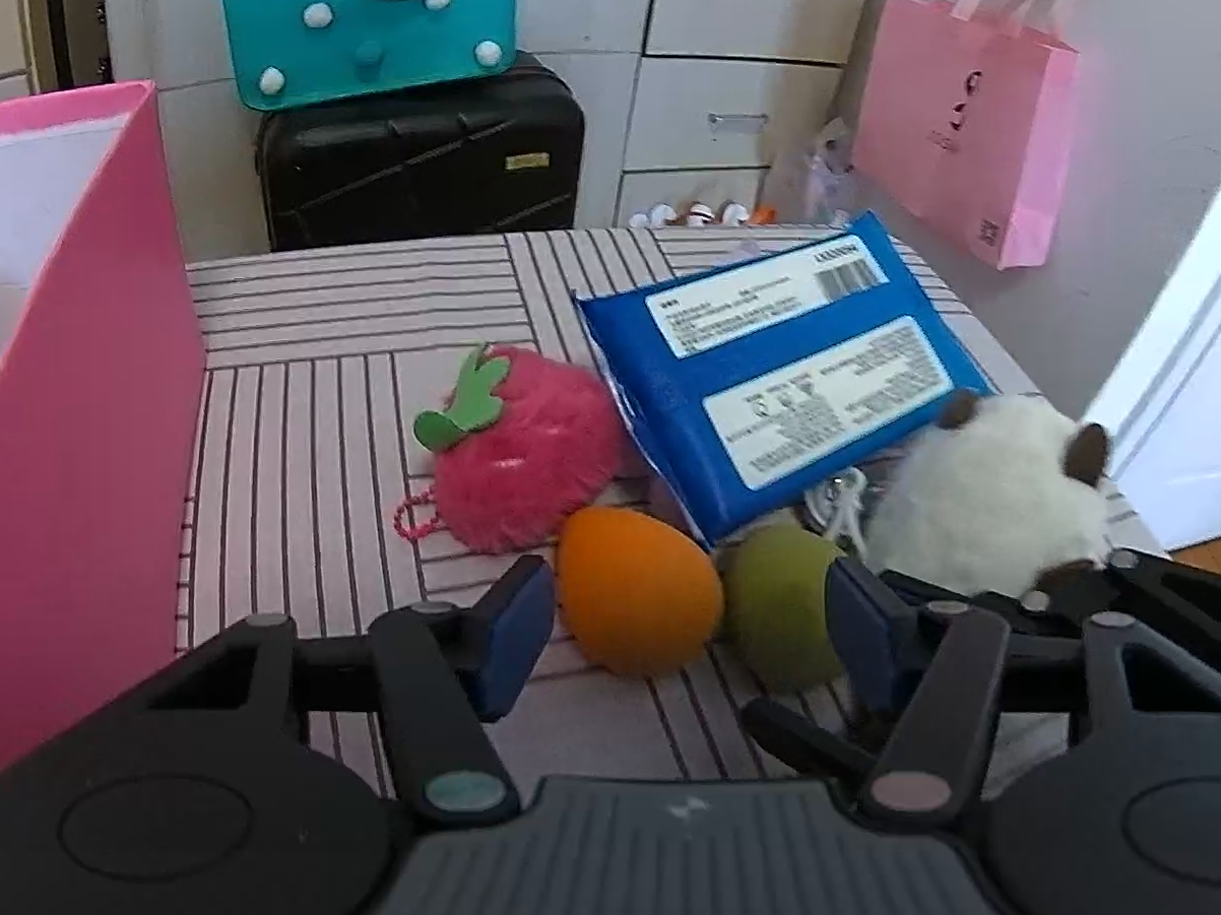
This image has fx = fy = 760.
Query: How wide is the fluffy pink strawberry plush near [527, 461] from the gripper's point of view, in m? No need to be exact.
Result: ~0.06 m
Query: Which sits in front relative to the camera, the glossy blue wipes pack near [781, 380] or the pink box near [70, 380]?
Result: the pink box
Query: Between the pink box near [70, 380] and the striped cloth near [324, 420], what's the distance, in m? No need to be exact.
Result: ~0.12 m
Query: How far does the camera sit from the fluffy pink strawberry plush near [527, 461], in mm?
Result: ~204 mm
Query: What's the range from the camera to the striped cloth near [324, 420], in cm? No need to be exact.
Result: ~24 cm
